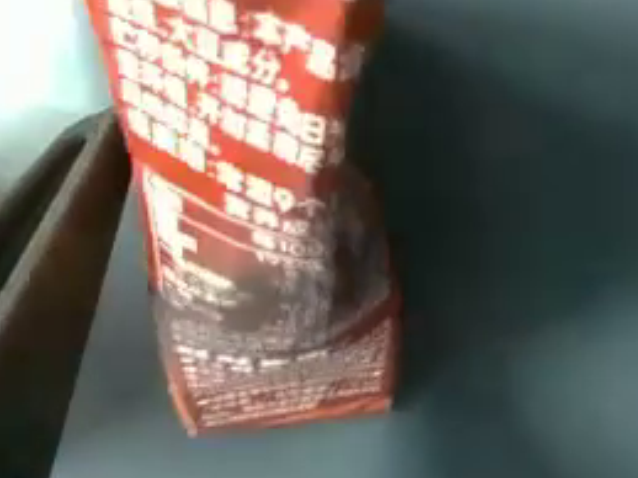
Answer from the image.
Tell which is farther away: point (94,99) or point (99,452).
Point (94,99)
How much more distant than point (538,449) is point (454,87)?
4.6 cm
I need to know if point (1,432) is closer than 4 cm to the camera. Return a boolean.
False
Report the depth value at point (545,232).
19.5 cm
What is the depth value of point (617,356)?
17.9 cm
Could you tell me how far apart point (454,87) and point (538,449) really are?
9.8 cm
